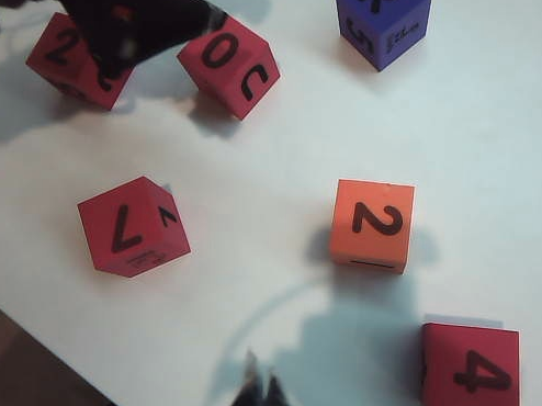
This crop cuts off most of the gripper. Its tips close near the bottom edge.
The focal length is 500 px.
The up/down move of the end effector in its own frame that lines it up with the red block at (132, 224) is 113 mm down.
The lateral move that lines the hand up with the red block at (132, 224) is 117 mm to the left.
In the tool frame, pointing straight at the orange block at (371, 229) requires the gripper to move down.
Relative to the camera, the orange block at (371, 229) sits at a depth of 319 mm.
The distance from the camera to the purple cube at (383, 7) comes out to 364 mm.
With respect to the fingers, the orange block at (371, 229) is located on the right.
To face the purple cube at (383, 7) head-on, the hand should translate 55 mm to the right and 8 mm up.
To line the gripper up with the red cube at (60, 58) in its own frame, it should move 190 mm to the left and 31 mm down.
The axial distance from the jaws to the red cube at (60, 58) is 319 mm.
